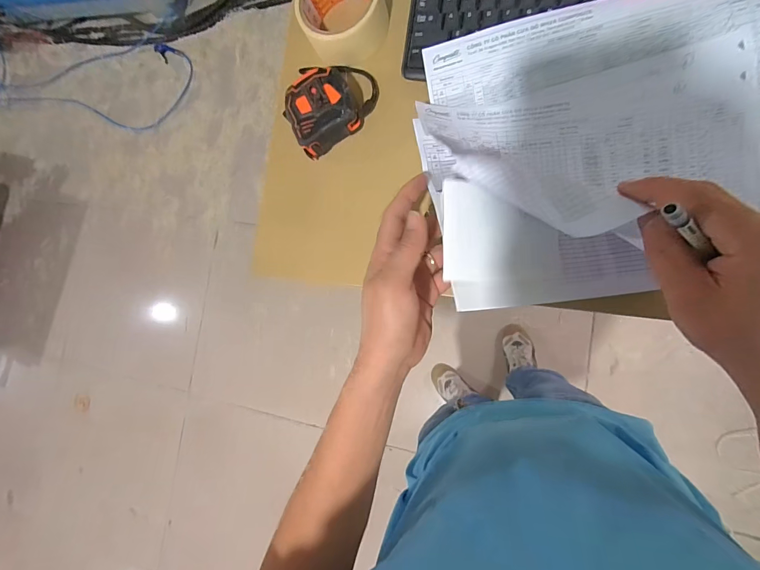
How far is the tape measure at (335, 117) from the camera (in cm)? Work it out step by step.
Opposite edges: (284, 101), (378, 101)
True size ≈ 10.3 cm
Size in pixels = 378 - 284 = 94 px
Focal length ≈ 370 px
Distance from the camera = focal length × true size / size in pixels = 370 × 10.3 / 94 = 40.5 cm
